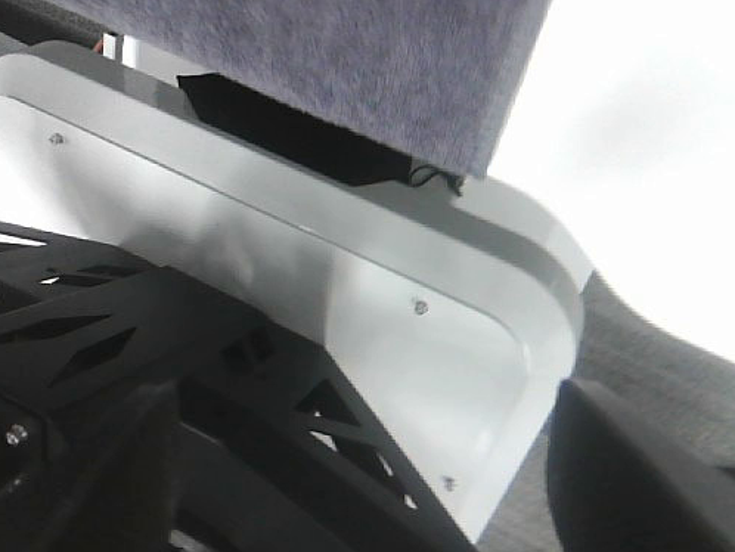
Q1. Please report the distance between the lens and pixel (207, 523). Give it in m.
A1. From the viewpoint of this photo, pixel (207, 523) is 0.410 m away.

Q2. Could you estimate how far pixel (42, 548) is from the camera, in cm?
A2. Relative to the camera, pixel (42, 548) sits at a depth of 7.4 cm.

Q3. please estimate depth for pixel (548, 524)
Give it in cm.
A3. Pixel (548, 524) lies at roughly 142.6 cm from the camera.

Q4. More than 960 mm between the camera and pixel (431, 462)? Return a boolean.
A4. False

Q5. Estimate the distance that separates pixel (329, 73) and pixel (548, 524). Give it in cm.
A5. A string stretched from pixel (329, 73) to pixel (548, 524) would measure 136.2 cm.

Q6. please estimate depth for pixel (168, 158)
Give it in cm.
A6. From the lens, pixel (168, 158) is about 51.1 cm away.

